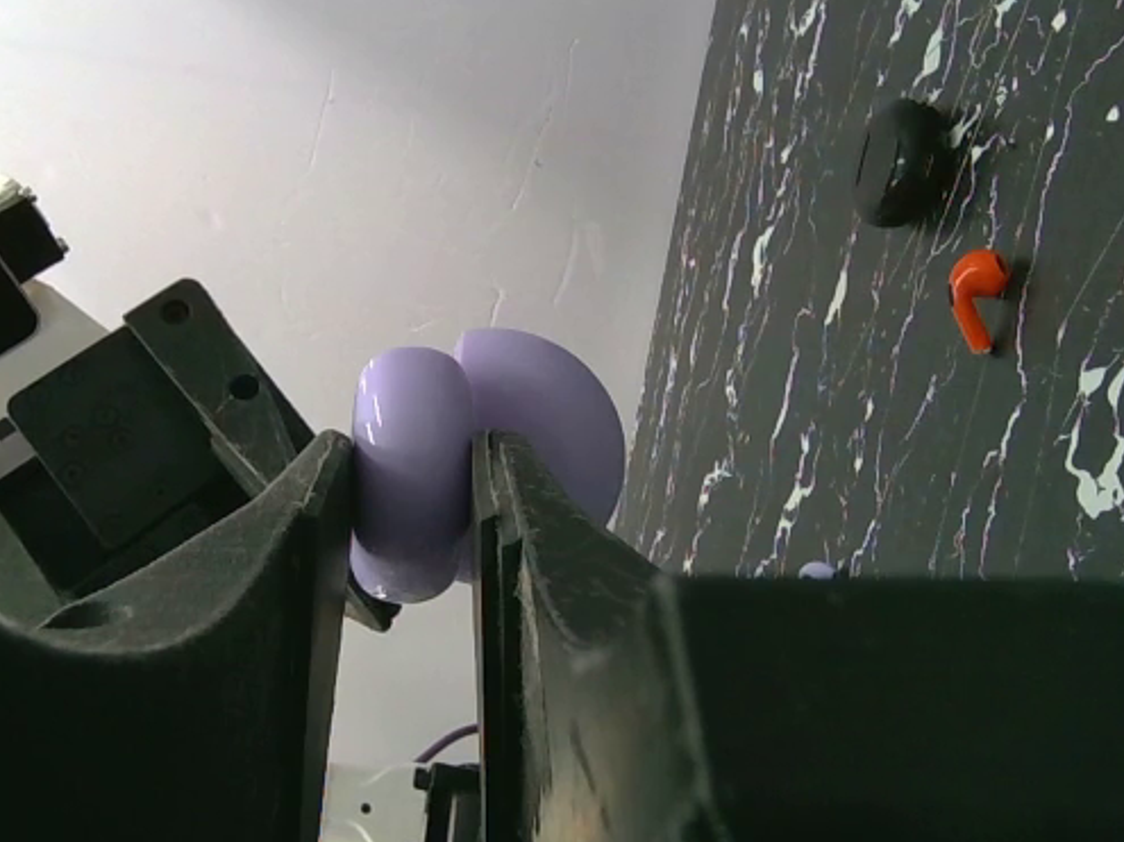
whats closer to the camera the open purple charging case at pixel (418, 450) or the black round case at pixel (907, 164)
Reply in plain English.
=> Looks like the open purple charging case.
For a 20 millimeters opening, is the black round case at pixel (907, 164) narrow enough?
=> nope
